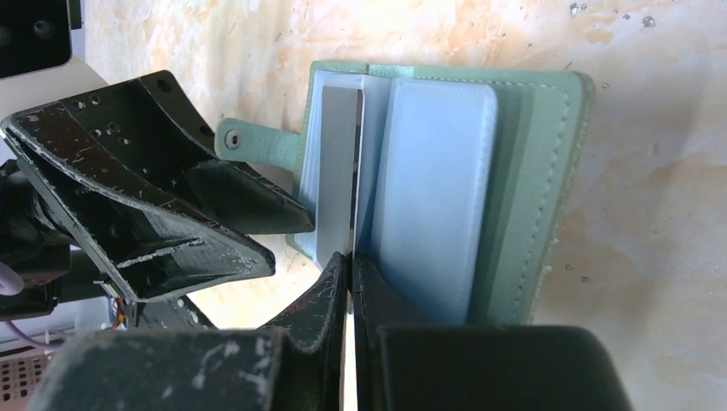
Q1. Please compute the straight-line distance between the surface at 551,196 and the surface at 519,136. (Unit: mm)
A1. 17

Q2. Say the depth of the surface at 519,136. (Unit: mm)
A2. 93

Q3. Kindly provide the distance between the surface at 53,155 and the surface at 105,27. (Unit: mm)
A3. 487

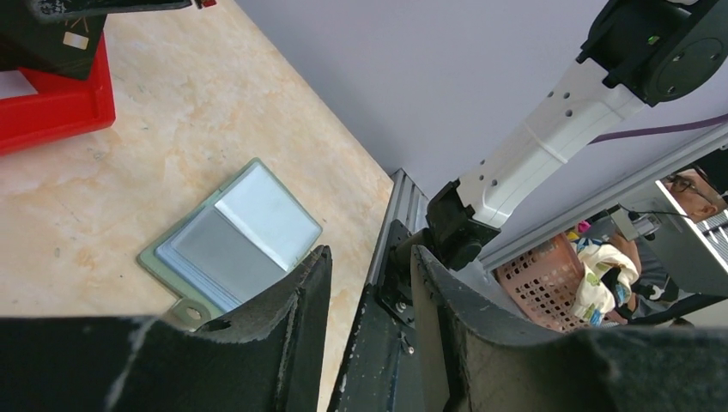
Q4. Please compute the straight-line distance between the surface at 709,249 and the surface at 330,308. (Unit: mm)
A4. 932

Q5. Say the depth of the surface at 409,140. (Unit: mm)
A5. 773

Q6. Kindly provide the distance between the surface at 531,31 and the surface at 409,140. (Unit: mm)
A6. 293

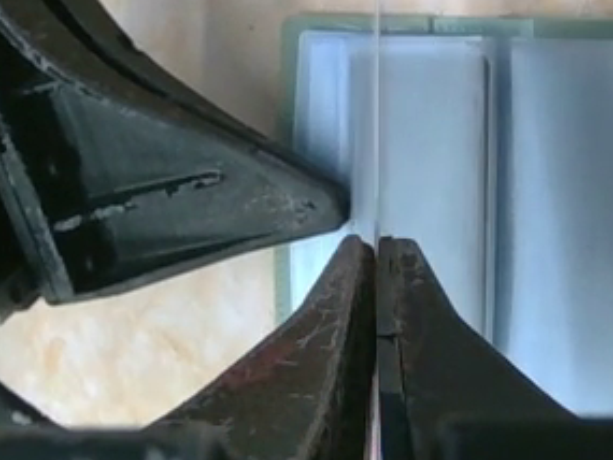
Q7. Please compute the straight-line distance between the surface at 528,20 and the surface at 323,127. (Unit: mm)
A7. 74

Q8. Say the depth of the surface at 528,20. (Unit: mm)
A8. 224

Q9. Kindly provide the distance between the surface at 403,323 and the surface at 278,411. (Unit: mm)
A9. 27

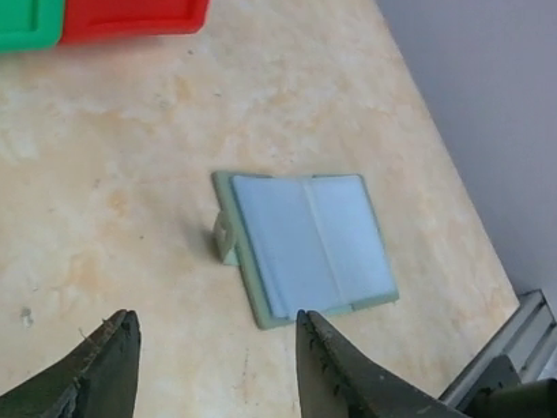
Q10. Please compute the straight-line distance between the surface at 392,164 and the surface at 282,402. (Unit: mm)
A10. 319

Q11. Say the depth of the surface at 147,128. (Unit: mm)
A11. 345

Q12. Kindly provide the distance between the surface at 25,102 and the surface at 155,2. (Unit: mm)
A12. 99

